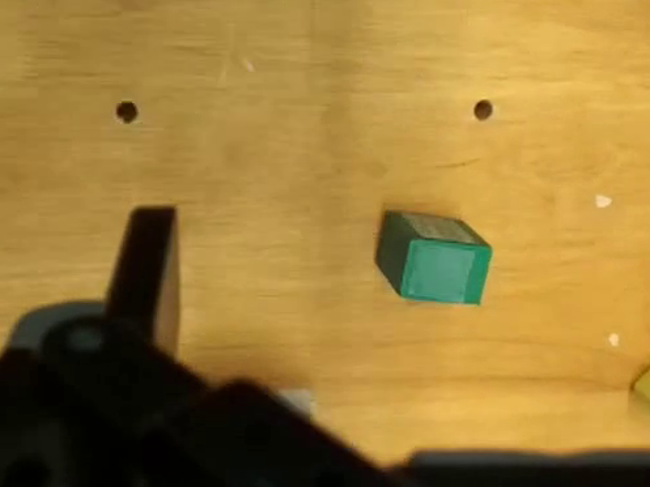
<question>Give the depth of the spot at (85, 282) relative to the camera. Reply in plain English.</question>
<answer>43.0 cm, roughly.</answer>
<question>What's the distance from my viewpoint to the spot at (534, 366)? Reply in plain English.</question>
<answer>Close to 49.3 cm.</answer>
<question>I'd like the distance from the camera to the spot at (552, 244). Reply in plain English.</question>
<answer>About 47.9 cm from the camera.</answer>
